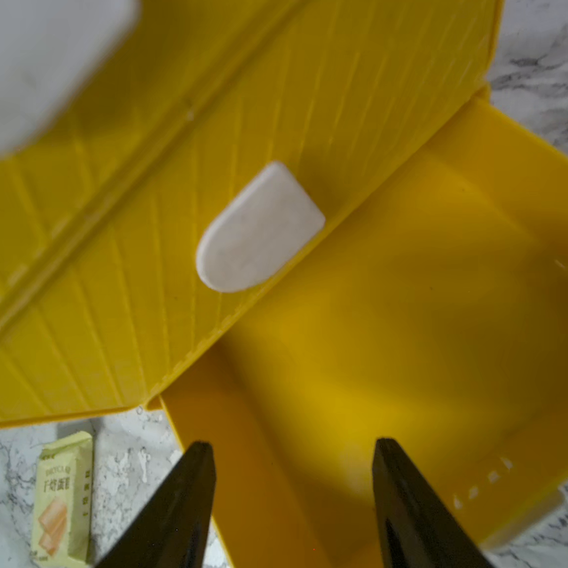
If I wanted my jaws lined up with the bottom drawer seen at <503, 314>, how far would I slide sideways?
About 10.2 cm to the right, I think.
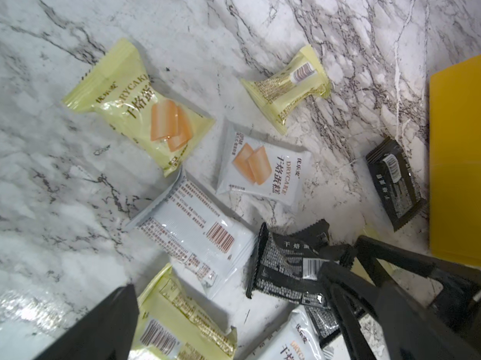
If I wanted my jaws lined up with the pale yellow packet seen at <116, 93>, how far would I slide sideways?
About 8.3 cm to the left, I think.
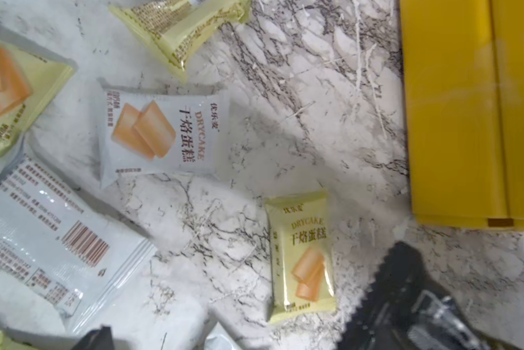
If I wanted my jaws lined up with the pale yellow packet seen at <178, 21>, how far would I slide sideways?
About 3.4 cm to the left, I think.
